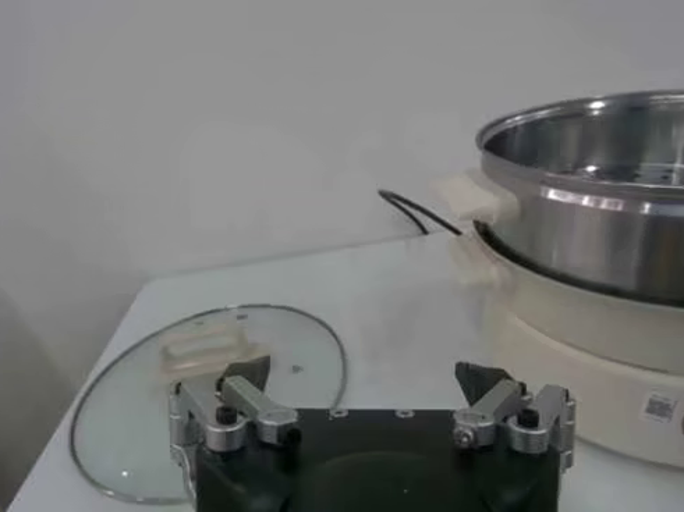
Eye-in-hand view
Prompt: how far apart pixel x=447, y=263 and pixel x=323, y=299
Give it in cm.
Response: 18.6 centimeters

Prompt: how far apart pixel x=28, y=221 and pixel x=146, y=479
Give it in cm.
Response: 48.8 centimeters

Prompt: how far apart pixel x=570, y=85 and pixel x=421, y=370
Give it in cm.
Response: 47.7 centimeters

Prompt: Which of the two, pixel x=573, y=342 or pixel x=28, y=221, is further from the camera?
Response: pixel x=28, y=221

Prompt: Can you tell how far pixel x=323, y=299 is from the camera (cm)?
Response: 61.4 centimeters

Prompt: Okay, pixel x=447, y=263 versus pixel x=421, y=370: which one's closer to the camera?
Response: pixel x=421, y=370

